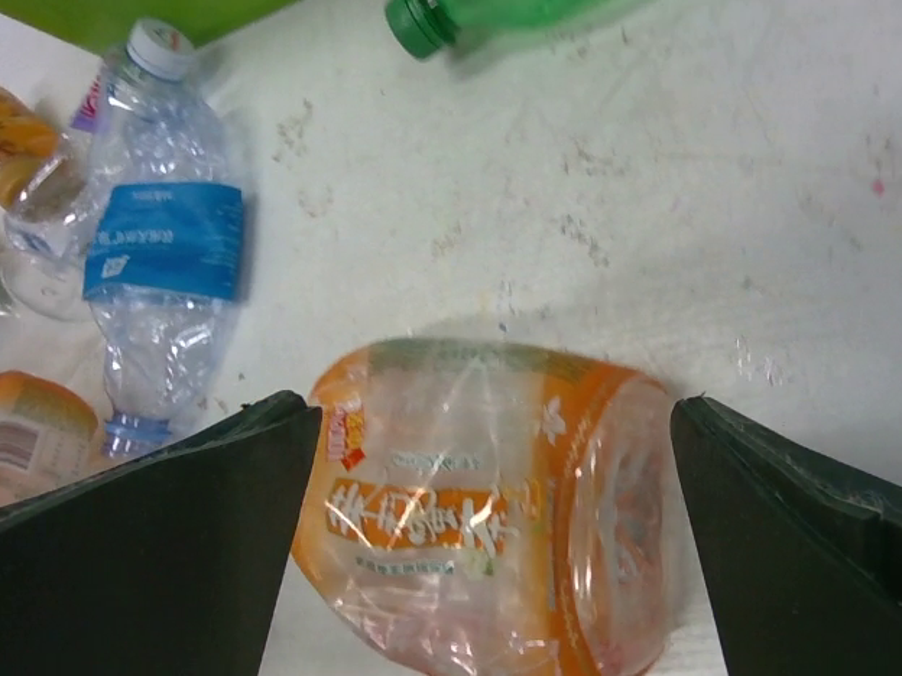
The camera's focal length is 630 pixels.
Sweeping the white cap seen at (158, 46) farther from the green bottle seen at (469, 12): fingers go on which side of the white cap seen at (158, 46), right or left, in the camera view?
right
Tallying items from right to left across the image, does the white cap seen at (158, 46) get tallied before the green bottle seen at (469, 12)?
no
